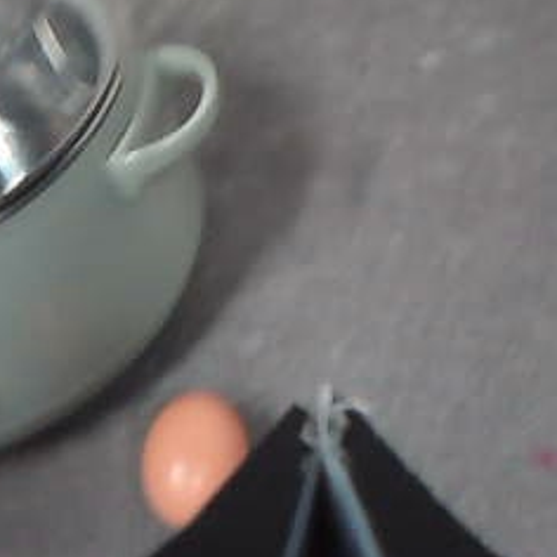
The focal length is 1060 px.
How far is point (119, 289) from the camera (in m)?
0.447
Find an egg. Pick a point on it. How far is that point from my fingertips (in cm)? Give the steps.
Where the fingertips would meet: at (331, 428), depth ~ 13.4 cm
Egg: at (197, 449), depth ~ 42.1 cm
Ahead = object depth - fingertip depth = 42.1 - 13.4 = 28.7 cm
Right of the fingertips ~ -5.4 cm
Down from the fingertips ~ 6.4 cm
Total distance = sqrt(ahead**2 + right**2 + down**2) = sqrt(28.7**2 + (-5.4)**2 + 6.4**2) = 29.9 cm
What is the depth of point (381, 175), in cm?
55.4
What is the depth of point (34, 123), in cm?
52.9
